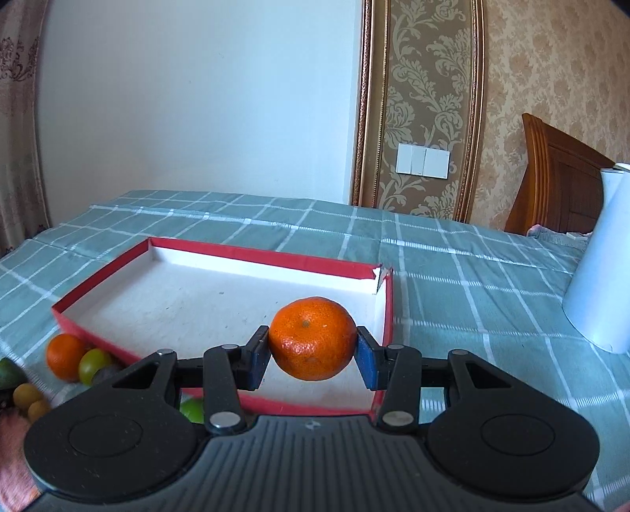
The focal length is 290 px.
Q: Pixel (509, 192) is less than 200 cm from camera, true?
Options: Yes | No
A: Yes
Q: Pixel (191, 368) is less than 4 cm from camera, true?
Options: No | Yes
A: No
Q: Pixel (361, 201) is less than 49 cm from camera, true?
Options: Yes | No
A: No
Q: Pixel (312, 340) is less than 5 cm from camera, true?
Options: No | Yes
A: No
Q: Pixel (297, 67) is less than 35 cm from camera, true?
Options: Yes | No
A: No
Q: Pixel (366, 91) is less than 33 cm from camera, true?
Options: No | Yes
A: No
